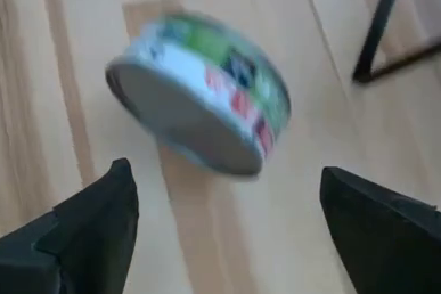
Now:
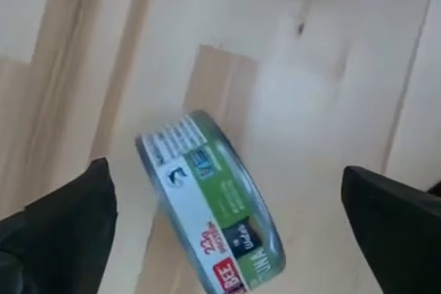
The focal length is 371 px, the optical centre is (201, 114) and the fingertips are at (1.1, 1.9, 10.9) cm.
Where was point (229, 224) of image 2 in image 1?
[223, 56]
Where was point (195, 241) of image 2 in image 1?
[202, 89]
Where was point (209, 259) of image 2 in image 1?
[222, 99]
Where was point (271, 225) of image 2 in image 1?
[257, 56]
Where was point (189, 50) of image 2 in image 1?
[116, 12]
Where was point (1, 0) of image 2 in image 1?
out of view
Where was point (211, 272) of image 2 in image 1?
[231, 113]
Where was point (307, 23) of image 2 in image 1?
out of view
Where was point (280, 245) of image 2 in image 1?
[274, 72]
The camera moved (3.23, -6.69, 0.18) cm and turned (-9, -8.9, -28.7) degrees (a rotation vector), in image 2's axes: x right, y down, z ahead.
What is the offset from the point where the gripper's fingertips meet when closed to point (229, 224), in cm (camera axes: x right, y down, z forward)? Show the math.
Match in image 1: (223, 56)
Lens distortion: small
With the camera's turn undone = (223, 56) rotated by (9, 8.9, 28.7) degrees = (323, 28)
Parallax in y = 28 − 224 = -196 px
Pixels from centre = 28 − 114 = -86 px
Depth = (focal length × move down − pixels from centre × move ahead) ÷ parallax = (371 × (-6.69) − (-86) × 0.18) ÷ (-196) = (-2481.99 − (-15.48)) ÷ (-196) = -2466.51 ÷ (-196) = 12.6 cm
Right of the camera = (x − centre x) × depth ÷ focal length = (229 − 201) × 12.6 ÷ 371 = 1.0 cm
Down from the camera = (y − centre y) × depth ÷ focal length = (224 − 114) × 12.6 ÷ 371 = 3.7 cm
Offset = (right, down, depth) − fingertips = (1.0, 3.7, 12.6) − (1.1, 1.9, 10.9) = (-0.1, 1.8, 1.7) cm
Would the fingertips close on that exact spot? no
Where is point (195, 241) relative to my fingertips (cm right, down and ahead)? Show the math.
Match in image 1: (202, 89)
Lens distortion: small
With the camera's turn undone = (202, 89) rotated by (9, 8.9, 28.7) degrees = (286, 49)
Parallax in y = 49 − 241 = -192 px
Pixels from centre = 49 − 114 = -65 px
Depth = (focal length × move down − pixels from centre × move ahead) ÷ parallax = (371 × (-6.69) − (-65) × 0.18) ÷ (-192) = (-2481.99 − (-11.7)) ÷ (-192) = -2470.29 ÷ (-192) = 12.9 cm
Right of the camera = (x − centre x) × depth ÷ focal length = (195 − 201) × 12.9 ÷ 371 = -0.2 cm
Down from the camera = (y − centre y) × depth ÷ focal length = (241 − 114) × 12.9 ÷ 371 = 4.4 cm
Offset = (right, down, depth) − fingertips = (-0.2, 4.4, 12.9) − (1.1, 1.9, 10.9) = (-1.3, 2.5, 2.0) cm
Would the fingertips close on that exact spot? no
